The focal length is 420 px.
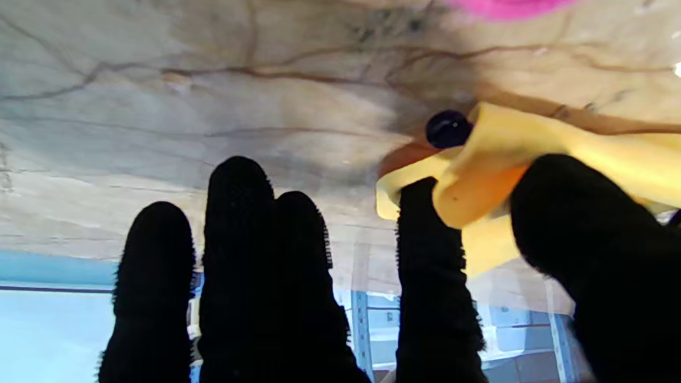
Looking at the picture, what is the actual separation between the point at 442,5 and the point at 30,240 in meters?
0.300

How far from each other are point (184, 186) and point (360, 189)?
0.071 meters

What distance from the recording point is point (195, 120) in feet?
0.387

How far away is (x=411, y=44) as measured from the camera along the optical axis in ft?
0.288

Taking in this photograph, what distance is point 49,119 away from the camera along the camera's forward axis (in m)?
0.118

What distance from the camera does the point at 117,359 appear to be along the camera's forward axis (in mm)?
91

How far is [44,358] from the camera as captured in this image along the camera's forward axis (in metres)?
0.298

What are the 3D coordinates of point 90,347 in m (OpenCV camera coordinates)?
(-0.193, 0.120, 0.315)

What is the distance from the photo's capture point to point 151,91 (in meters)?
0.105

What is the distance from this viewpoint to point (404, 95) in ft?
0.344

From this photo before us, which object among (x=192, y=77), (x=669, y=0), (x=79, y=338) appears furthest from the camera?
(x=79, y=338)

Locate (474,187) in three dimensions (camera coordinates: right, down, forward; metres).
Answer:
(0.035, -0.001, 0.110)

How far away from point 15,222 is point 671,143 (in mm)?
292

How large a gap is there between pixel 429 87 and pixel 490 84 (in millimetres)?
14

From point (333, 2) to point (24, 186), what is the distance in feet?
0.547

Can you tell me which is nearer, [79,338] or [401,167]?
[401,167]

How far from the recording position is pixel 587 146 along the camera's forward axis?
0.342ft

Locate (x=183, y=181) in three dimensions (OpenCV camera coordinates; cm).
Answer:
(-6.2, -0.4, 16.3)

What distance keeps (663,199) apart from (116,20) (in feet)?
0.467

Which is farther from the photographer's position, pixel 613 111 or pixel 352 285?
pixel 352 285

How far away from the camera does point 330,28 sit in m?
0.083

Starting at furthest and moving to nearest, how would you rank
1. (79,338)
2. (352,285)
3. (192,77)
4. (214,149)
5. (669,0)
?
(352,285), (79,338), (214,149), (192,77), (669,0)

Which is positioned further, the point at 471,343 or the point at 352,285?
the point at 352,285
